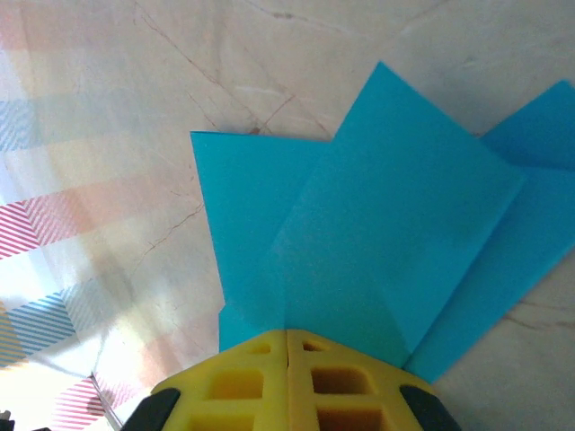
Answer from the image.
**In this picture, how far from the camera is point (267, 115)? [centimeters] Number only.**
7

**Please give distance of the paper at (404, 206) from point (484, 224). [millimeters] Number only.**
11

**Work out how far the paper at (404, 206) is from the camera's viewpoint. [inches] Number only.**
2

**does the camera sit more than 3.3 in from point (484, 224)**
no

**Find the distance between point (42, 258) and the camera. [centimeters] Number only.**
63

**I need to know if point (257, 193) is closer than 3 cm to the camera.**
no

